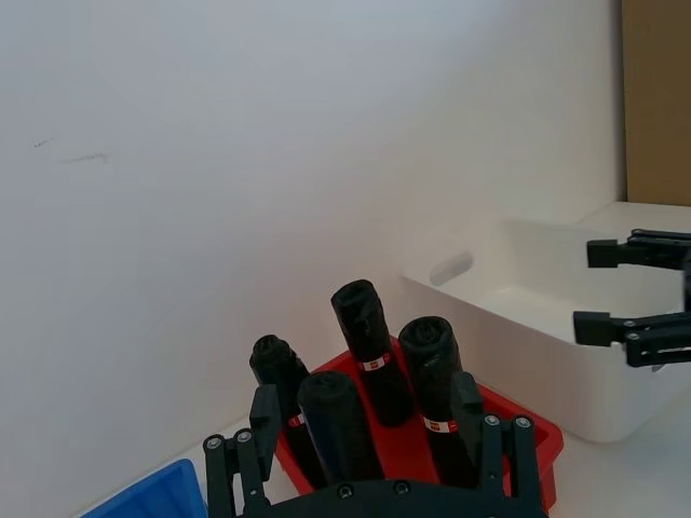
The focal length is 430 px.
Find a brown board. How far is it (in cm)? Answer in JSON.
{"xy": [655, 24], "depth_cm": 67.2}
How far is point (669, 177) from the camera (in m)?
0.732
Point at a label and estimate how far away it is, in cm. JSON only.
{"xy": [370, 366], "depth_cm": 41.4}
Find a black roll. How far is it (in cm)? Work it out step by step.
Pixel: (356, 302)
Endpoints: (355, 361), (392, 347)
Apparent size = √((392 - 355)² + (361 - 347)²) = 40 px
Real size ≈ 3.8 cm
Depth = focal length · real size / apparent size = 430 · 3.8 / 40 = 40.9 cm
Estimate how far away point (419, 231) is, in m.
0.618
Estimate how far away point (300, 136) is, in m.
0.507
